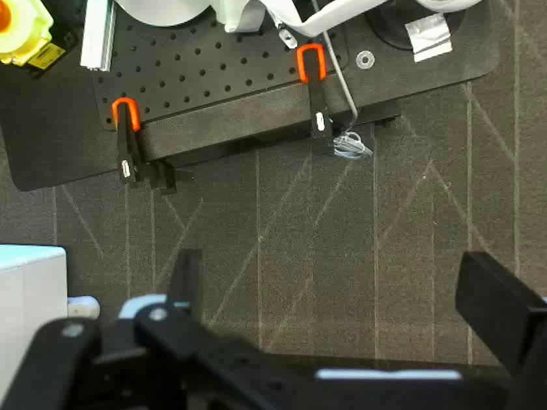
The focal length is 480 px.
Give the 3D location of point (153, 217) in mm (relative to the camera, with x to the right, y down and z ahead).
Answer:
(-344, 34, 1345)

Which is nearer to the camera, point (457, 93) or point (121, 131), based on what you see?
point (121, 131)

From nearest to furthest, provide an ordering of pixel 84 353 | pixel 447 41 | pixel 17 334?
pixel 84 353 < pixel 447 41 < pixel 17 334

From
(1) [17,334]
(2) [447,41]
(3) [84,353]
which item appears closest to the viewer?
(3) [84,353]

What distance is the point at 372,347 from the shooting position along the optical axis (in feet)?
4.20

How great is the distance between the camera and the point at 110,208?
53.79 inches

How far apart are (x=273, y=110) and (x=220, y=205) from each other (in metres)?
0.79

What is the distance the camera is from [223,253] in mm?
1317

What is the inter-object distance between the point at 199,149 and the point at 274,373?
1.644ft

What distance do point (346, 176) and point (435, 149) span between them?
22.9 cm

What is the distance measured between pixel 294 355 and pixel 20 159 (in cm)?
93.2

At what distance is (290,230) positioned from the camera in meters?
1.29

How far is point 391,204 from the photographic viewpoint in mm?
1248

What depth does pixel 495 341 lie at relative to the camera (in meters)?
0.14

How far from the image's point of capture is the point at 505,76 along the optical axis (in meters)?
1.19

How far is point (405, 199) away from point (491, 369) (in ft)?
1.51

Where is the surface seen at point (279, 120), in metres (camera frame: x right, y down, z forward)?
(0.007, -0.097, 0.547)

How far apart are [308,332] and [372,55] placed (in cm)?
92.2

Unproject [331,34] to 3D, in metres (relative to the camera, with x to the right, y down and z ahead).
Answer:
(0.064, -0.191, 0.537)

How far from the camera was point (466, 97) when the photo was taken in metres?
1.21

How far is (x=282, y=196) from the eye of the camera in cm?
128.4

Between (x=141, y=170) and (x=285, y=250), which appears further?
(x=285, y=250)

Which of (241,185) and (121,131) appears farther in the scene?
(241,185)
